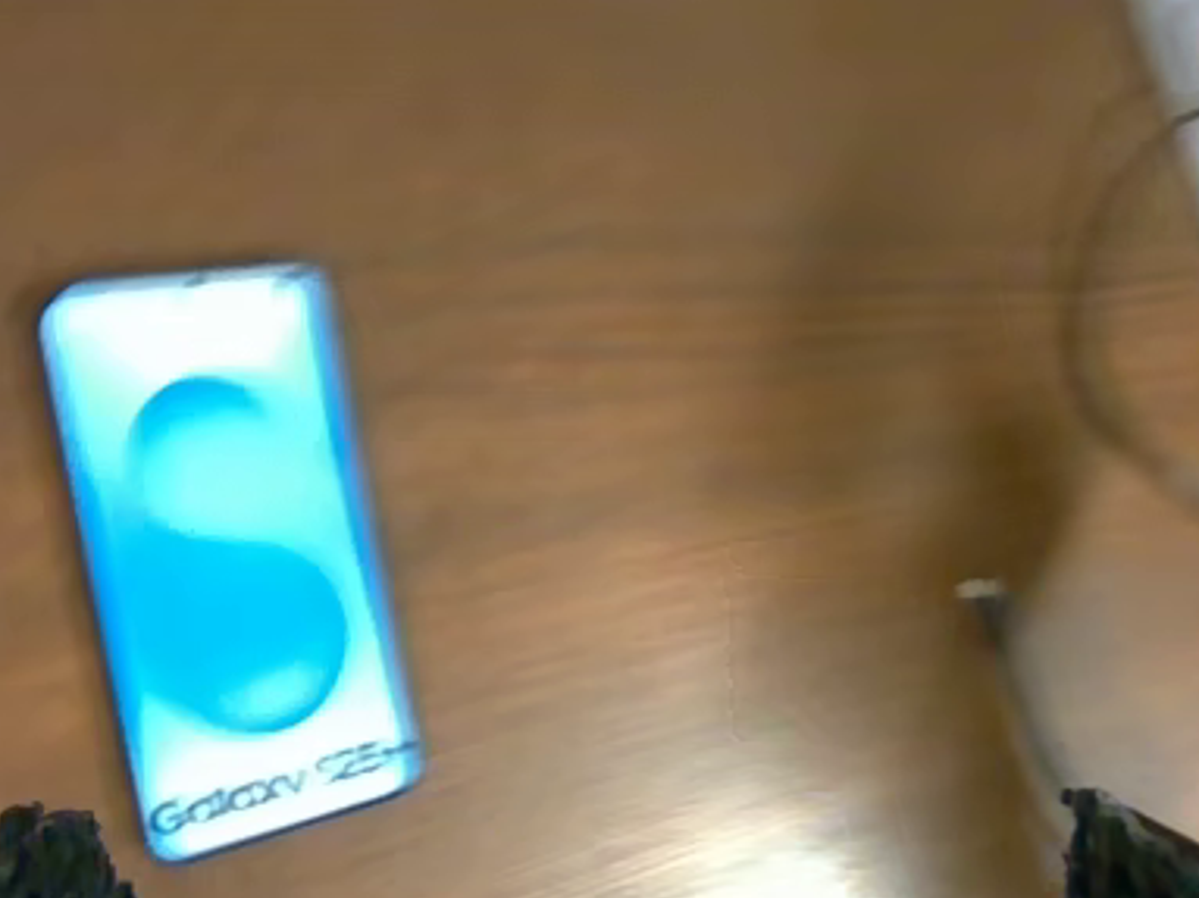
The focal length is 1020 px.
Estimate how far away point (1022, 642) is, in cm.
42.3
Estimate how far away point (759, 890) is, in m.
0.356
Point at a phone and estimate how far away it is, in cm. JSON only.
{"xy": [195, 364], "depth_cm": 29.1}
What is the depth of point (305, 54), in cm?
32.1
